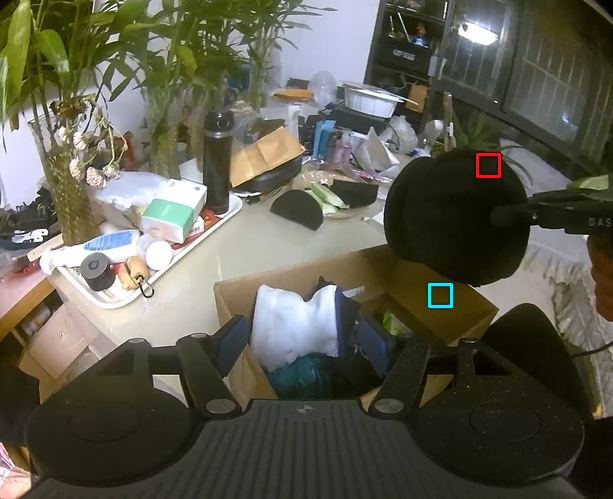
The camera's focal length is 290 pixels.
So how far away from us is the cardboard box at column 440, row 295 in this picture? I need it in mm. 335 mm
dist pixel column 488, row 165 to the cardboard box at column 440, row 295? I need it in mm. 184 mm
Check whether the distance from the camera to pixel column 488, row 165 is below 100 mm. no
